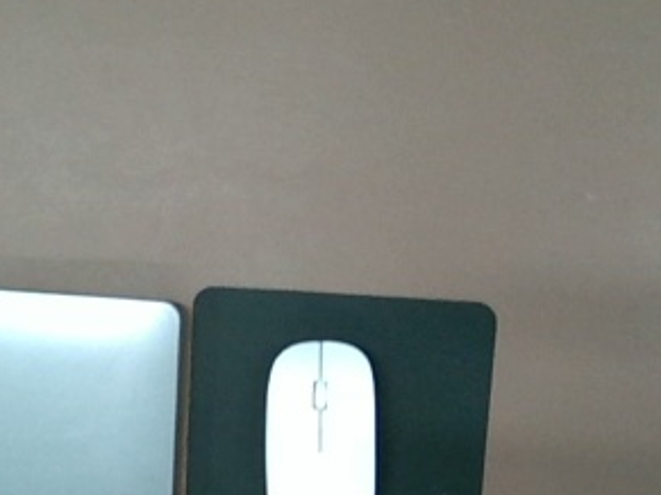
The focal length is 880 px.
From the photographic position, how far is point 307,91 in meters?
0.476

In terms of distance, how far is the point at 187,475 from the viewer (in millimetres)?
480

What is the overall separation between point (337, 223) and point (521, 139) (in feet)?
0.344

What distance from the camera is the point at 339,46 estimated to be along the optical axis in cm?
47.6

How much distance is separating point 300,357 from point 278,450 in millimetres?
52

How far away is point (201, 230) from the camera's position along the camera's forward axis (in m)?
0.479

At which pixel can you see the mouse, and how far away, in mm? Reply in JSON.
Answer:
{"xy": [323, 443], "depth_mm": 466}

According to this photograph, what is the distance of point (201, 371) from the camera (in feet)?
1.570

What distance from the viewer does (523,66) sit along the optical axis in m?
0.472

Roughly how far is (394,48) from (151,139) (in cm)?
13.7

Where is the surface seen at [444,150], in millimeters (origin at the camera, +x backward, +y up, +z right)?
(-474, 49, 59)

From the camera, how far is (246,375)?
478 millimetres

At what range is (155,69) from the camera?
480 millimetres

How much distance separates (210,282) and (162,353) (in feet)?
0.151

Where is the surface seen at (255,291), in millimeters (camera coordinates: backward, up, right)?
(-477, -25, -41)
